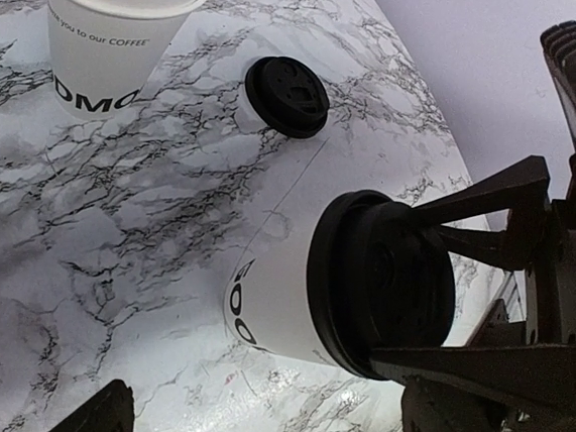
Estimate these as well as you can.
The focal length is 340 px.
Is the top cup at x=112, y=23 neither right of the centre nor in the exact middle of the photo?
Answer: yes
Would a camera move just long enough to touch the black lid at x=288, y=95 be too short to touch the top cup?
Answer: no
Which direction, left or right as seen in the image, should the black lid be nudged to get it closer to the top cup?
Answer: left
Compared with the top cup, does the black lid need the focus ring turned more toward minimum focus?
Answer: no
